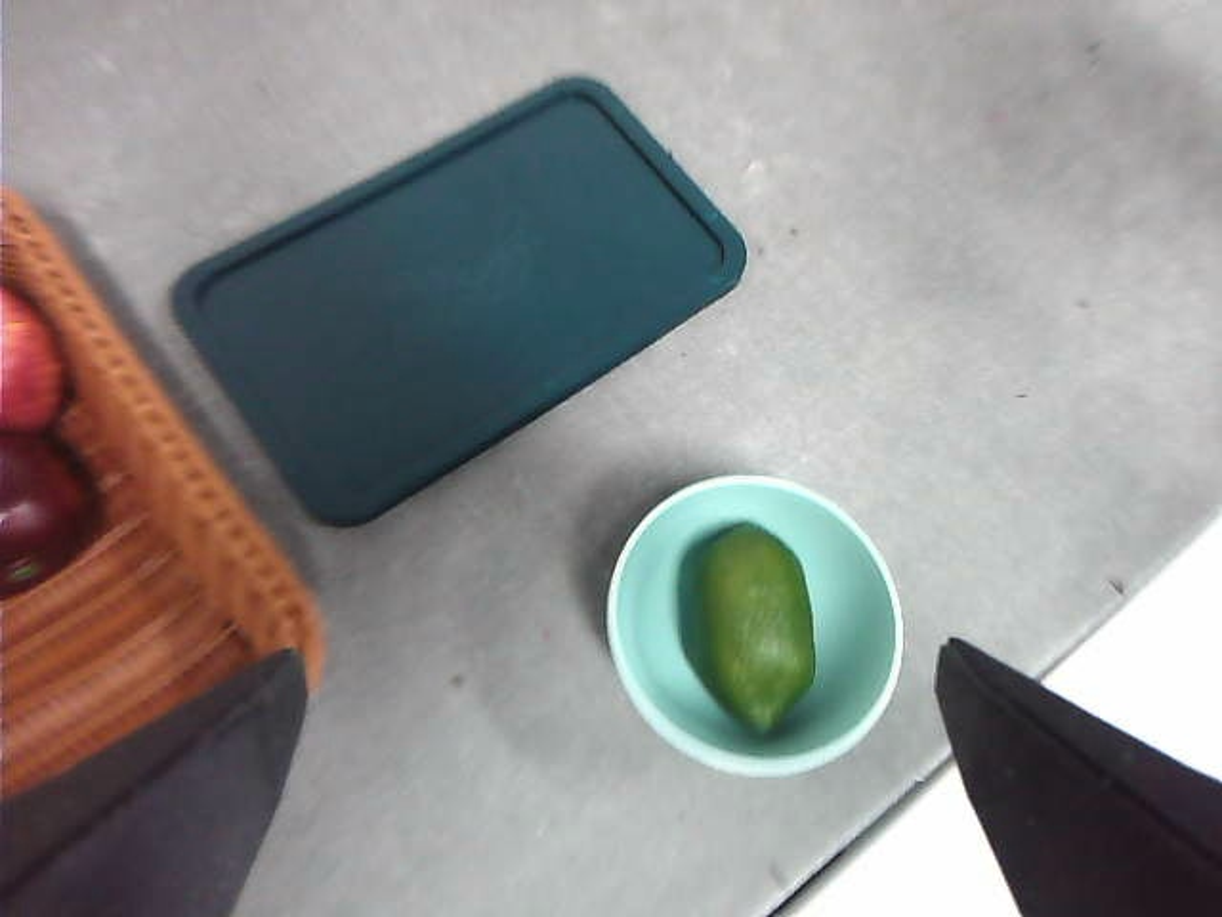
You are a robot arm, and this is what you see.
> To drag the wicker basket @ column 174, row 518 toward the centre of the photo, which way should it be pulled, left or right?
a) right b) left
a
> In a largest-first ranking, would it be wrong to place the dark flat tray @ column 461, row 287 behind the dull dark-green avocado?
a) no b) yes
b
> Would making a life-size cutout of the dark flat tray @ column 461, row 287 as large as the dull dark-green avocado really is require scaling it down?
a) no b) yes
b
